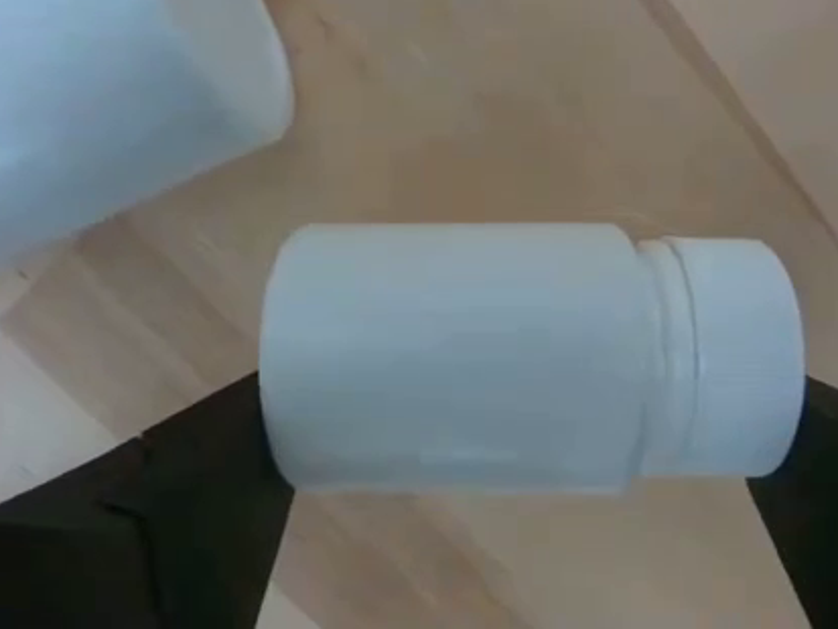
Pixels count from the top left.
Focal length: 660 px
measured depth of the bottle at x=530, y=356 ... 0.08m.
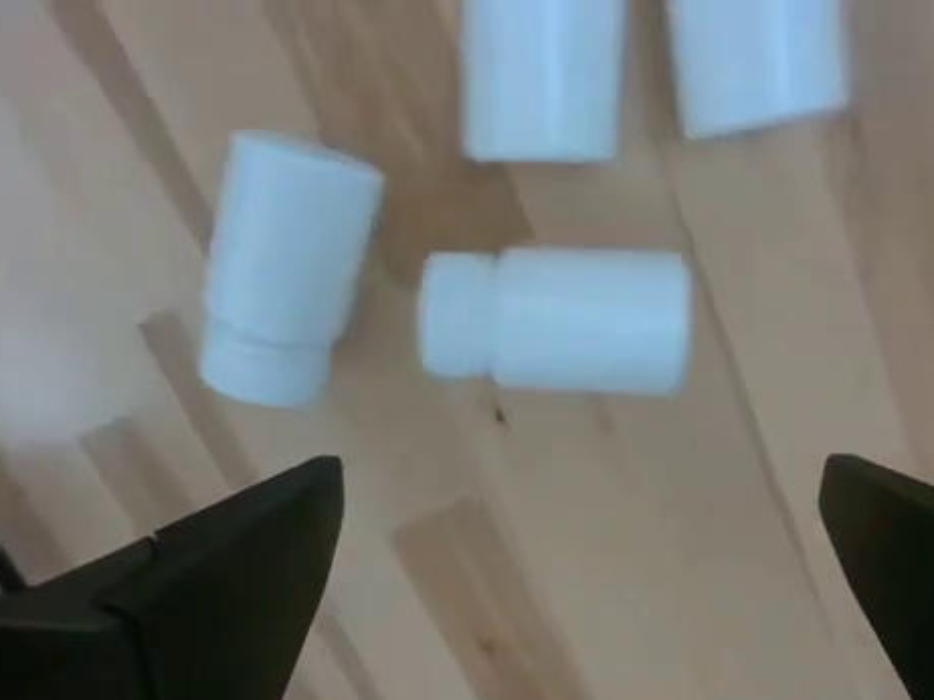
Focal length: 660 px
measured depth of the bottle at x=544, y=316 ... 0.17m.
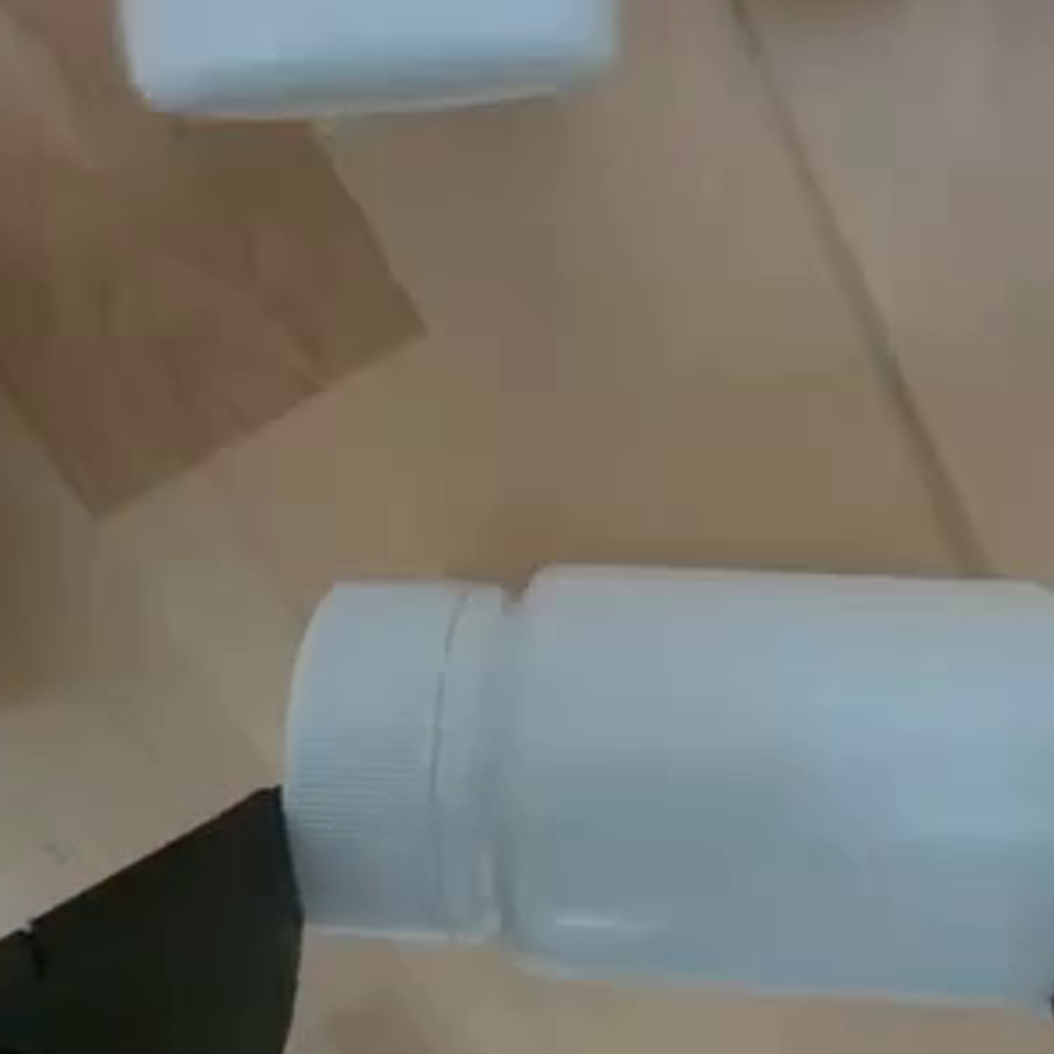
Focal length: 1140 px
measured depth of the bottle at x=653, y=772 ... 0.09m.
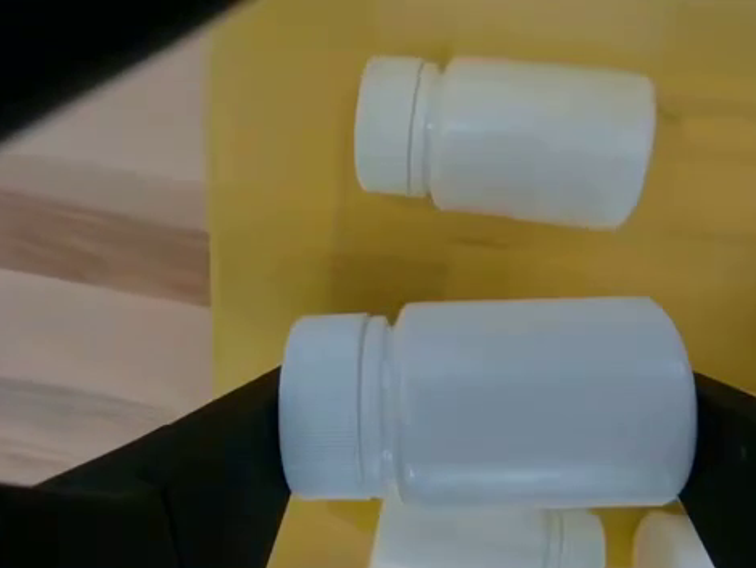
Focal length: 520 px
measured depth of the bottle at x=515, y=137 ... 0.12m.
